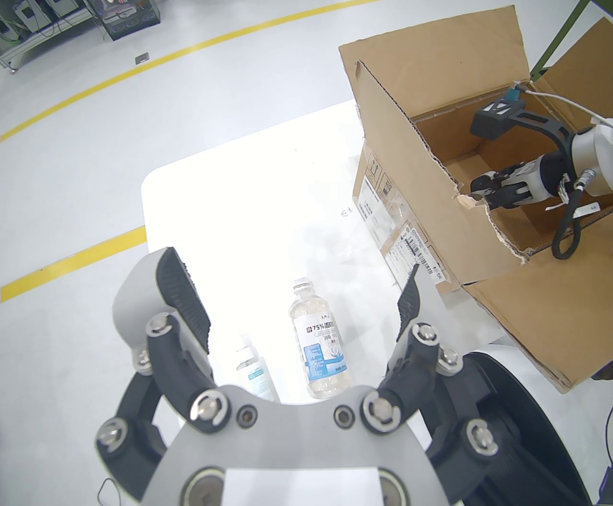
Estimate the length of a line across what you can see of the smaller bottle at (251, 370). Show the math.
Physical size: about 4.5 cm
Edges: (238, 376), (266, 365)
Size in the image = sqrt((266 - 238)^2 + (376 - 365)^2) = 30 px
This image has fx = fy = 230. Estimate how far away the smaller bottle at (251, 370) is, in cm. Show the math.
Depth = focal length * physical size / size in the image = 230 * 4.5 / 30 = 34.5 cm
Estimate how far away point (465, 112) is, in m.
0.35
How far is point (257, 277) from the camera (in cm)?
43.6
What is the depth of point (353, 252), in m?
0.44
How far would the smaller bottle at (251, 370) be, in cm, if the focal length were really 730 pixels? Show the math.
Depth = focal length * physical size / size in the image = 730 * 4.5 / 30 = 109.5 cm
